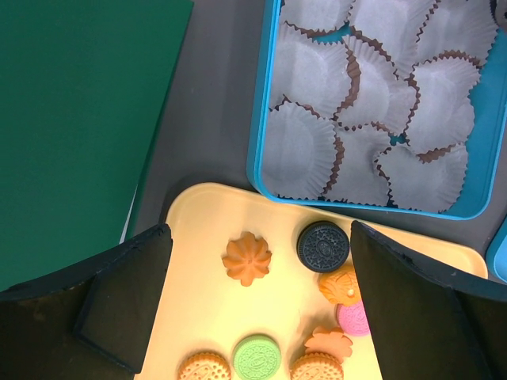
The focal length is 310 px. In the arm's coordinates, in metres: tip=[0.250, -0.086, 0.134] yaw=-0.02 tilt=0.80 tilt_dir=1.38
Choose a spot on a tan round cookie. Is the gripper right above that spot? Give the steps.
Tan round cookie: pixel (312, 366)
Where the gripper would land: (237, 201)
Gap right in the picture ≈ 0.064 m
Gap up in the picture ≈ -0.148 m
Picture right, in the arm's axes = (cos(yaw), sin(yaw)) = (cos(-0.02), sin(-0.02)) = (1.000, -0.020)
Picture up, in the arm's axes = (-sin(yaw), cos(yaw)) = (0.020, 1.000)
Move = gap right · picture right + gap up · picture up = 0.064 · (1.000, -0.020) + (-0.148) · (0.020, 1.000) = (0.061, -0.149) m
Target = tip + move = (0.250, -0.086) + (0.061, -0.149) = (0.311, -0.235) m
Distance to move = √(0.061² + (-0.149)²) = 0.161 m
Lined up (within 0.02 m)? 0.161 ≥ 0.02, so no
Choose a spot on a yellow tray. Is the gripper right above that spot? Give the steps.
Yellow tray: pixel (207, 313)
Where the gripper would land: (237, 201)
Gap right in the picture ≈ -0.028 m
Gap up in the picture ≈ -0.101 m
Picture right, in the arm's axes = (cos(yaw), sin(yaw)) = (cos(-0.02), sin(-0.02)) = (1.000, -0.020)
Picture up, in the arm's axes = (-sin(yaw), cos(yaw)) = (0.020, 1.000)
Move = gap right · picture right + gap up · picture up = -0.028 · (1.000, -0.020) + (-0.101) · (0.020, 1.000) = (-0.030, -0.100) m
Target = tip + move = (0.250, -0.086) + (-0.030, -0.100) = (0.220, -0.186) m
Distance to move = √((-0.030)² + (-0.100)²) = 0.104 m
Lined up (within 0.02 m)? 0.104 ≥ 0.02, so no
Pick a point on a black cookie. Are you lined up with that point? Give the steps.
Black cookie: pixel (322, 241)
Where the gripper would land: (237, 201)
Gap right in the picture ≈ 0.072 m
Gap up in the picture ≈ -0.036 m
Picture right, in the arm's axes = (cos(yaw), sin(yaw)) = (cos(-0.02), sin(-0.02)) = (1.000, -0.020)
Picture up, in the arm's axes = (-sin(yaw), cos(yaw)) = (0.020, 1.000)
Move = gap right · picture right + gap up · picture up = 0.072 · (1.000, -0.020) + (-0.036) · (0.020, 1.000) = (0.071, -0.037) m
Target = tip + move = (0.250, -0.086) + (0.071, -0.037) = (0.321, -0.123) m
Distance to move = √(0.071² + (-0.037)²) = 0.080 m
Lined up (within 0.02 m)? 0.080 ≥ 0.02, so no
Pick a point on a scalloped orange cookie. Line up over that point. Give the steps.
Scalloped orange cookie: pixel (204, 366)
Where the gripper would land: (237, 201)
Gap right in the picture ≈ -0.031 m
Gap up in the picture ≈ -0.145 m
Picture right, in the arm's axes = (cos(yaw), sin(yaw)) = (cos(-0.02), sin(-0.02)) = (1.000, -0.020)
Picture up, in the arm's axes = (-sin(yaw), cos(yaw)) = (0.020, 1.000)
Move = gap right · picture right + gap up · picture up = -0.031 · (1.000, -0.020) + (-0.145) · (0.020, 1.000) = (-0.034, -0.144) m
Target = tip + move = (0.250, -0.086) + (-0.034, -0.144) = (0.216, -0.230) m
Distance to move = √((-0.034)² + (-0.144)²) = 0.148 m
Lined up before the move (within 0.02 m)? 0.148 ≥ 0.02, so no
